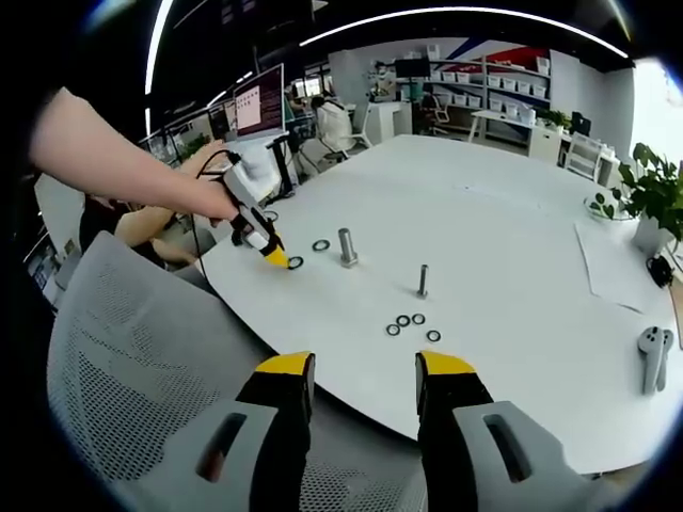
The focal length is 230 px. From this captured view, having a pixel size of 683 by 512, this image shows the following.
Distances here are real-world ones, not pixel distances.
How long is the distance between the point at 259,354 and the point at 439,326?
0.255 metres

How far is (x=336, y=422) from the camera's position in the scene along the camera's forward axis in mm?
203

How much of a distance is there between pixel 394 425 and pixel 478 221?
0.420 meters

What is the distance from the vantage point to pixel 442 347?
25.1 cm

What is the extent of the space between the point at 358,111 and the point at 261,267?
3.602 m

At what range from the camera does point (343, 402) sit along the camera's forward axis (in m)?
0.221

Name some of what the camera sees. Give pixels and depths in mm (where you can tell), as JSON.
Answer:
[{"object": "large stud", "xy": [347, 246], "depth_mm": 367}, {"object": "plant", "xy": [648, 192]}, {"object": "grey mesh chair", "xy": [140, 384]}, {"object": "controller", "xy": [653, 353]}, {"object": "washer", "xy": [296, 262], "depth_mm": 420}]

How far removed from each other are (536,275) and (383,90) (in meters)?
5.056

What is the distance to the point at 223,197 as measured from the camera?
0.288 meters

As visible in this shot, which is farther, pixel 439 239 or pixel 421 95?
pixel 421 95

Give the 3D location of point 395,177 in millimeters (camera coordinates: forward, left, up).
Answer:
(644, -137, 241)

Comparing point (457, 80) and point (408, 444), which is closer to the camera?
point (408, 444)

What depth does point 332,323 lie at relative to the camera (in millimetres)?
308

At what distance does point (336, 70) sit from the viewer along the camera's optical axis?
3.499 metres

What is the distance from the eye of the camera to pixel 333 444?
0.602 ft

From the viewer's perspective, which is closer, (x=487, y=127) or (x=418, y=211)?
(x=418, y=211)

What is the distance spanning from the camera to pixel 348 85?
3787mm

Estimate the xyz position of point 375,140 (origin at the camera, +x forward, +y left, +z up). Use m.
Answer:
(3.619, -0.444, 2.083)
